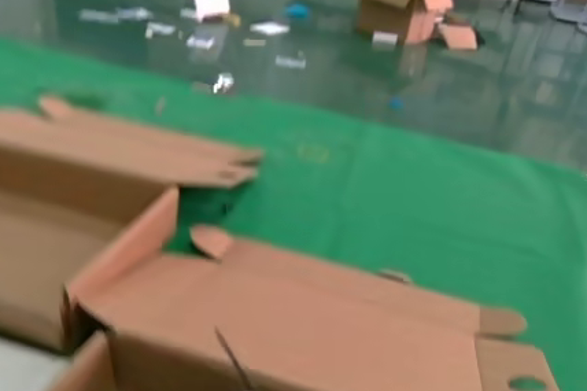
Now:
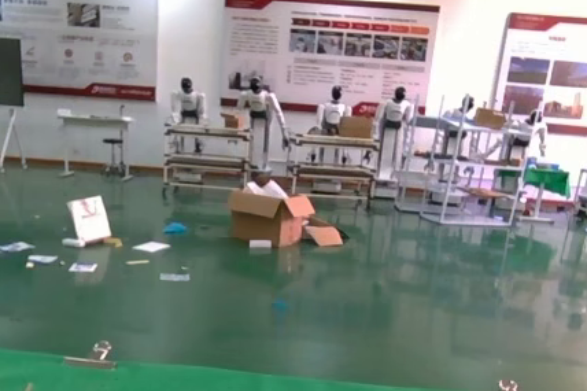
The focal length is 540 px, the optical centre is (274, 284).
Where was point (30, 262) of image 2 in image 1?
[150, 31]
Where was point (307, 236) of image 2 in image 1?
[439, 36]
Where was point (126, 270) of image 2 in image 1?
[242, 51]
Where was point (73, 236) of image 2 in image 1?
[192, 8]
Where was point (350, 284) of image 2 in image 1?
[474, 95]
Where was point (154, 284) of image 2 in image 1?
[268, 68]
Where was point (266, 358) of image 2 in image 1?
hidden
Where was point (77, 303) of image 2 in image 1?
[193, 78]
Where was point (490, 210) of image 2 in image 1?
out of view
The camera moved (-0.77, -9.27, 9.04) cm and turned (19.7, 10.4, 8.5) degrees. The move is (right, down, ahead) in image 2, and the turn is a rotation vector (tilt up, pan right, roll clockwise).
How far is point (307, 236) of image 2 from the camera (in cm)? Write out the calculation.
Same point in image 1: (439, 36)
Lens distortion: small
Corrected for the turn = (439, 36) rotated by (-19.7, -10.4, -8.5) degrees = (305, 229)
Shift in y = 229 - 236 = -7 px, too small to triangulate
Estimated depth: about 492.0 cm
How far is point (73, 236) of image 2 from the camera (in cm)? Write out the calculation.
Same point in image 1: (192, 8)
Lens distortion: small
Corrected for the turn = (192, 8) rotated by (-19.7, -10.4, -8.5) degrees = (76, 227)
Shift in y = 227 - 236 = -9 px, too small to triangulate
Estimated depth: about 433.9 cm
